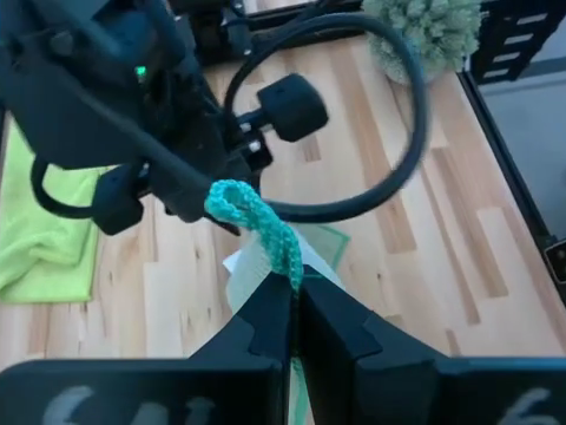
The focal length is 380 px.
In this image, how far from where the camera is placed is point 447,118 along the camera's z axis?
57.0cm

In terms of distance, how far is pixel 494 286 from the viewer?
0.47 meters

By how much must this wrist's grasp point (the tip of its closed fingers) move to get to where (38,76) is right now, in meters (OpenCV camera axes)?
(-0.101, -0.076, 0.038)

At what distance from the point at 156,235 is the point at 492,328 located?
42.9cm

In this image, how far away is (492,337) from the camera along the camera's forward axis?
1.472ft

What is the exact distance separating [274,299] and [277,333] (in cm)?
1.5

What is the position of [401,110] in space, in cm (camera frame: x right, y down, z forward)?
(17.3, -15.0, 57.8)

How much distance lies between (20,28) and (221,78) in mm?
498

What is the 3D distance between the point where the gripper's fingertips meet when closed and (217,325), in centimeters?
37.9

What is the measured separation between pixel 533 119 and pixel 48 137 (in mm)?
1741

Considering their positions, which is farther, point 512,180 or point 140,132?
point 512,180

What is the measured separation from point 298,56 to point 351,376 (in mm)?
635

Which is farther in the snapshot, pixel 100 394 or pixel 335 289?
pixel 335 289

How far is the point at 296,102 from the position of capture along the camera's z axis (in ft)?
0.87

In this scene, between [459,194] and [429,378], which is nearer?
[429,378]

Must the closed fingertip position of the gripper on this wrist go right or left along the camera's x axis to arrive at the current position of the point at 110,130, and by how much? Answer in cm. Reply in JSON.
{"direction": "left", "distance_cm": 8.0}

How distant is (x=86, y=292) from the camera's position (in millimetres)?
477

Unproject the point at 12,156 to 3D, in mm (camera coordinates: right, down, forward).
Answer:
(-418, -87, 556)

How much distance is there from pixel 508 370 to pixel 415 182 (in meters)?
0.52

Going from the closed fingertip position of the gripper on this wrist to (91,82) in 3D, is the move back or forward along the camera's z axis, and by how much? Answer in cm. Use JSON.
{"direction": "forward", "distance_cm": 4.5}

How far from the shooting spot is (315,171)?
541 mm

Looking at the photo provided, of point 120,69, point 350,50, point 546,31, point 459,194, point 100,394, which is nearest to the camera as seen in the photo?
point 100,394

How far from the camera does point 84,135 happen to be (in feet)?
0.55

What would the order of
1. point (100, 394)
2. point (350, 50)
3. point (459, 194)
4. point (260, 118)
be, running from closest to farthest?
point (100, 394) < point (260, 118) < point (459, 194) < point (350, 50)

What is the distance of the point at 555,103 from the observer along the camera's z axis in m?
1.54

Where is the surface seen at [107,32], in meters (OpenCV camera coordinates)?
(-0.072, -0.074, 0.153)

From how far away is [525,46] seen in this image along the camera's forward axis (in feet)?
2.48
